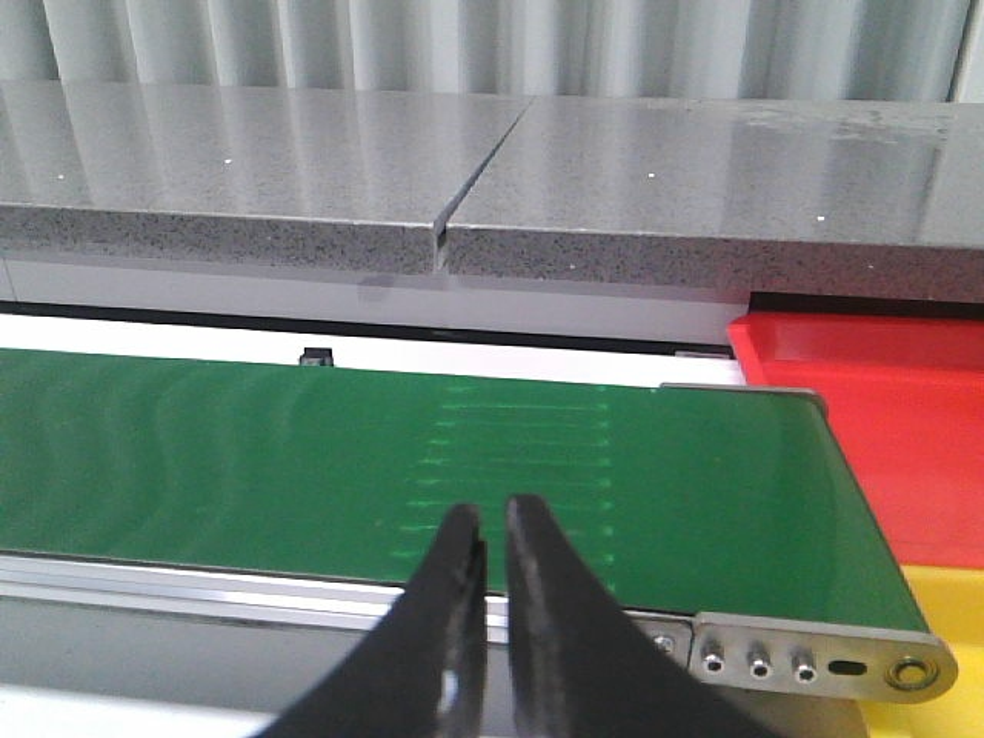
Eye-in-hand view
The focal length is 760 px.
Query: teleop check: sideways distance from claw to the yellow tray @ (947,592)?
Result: right: 189 mm
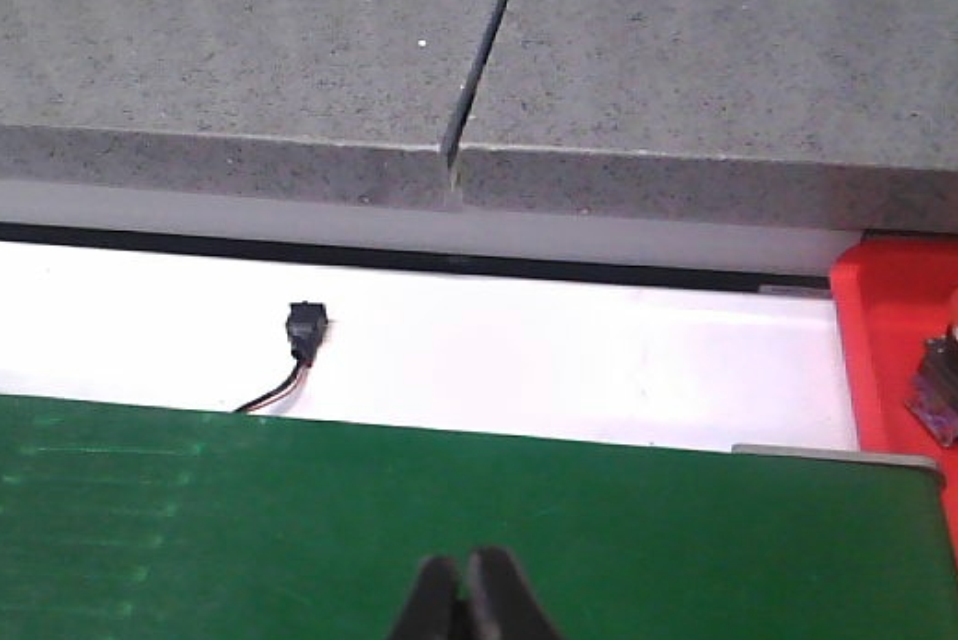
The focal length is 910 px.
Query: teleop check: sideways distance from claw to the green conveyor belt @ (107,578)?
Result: left: 135 mm
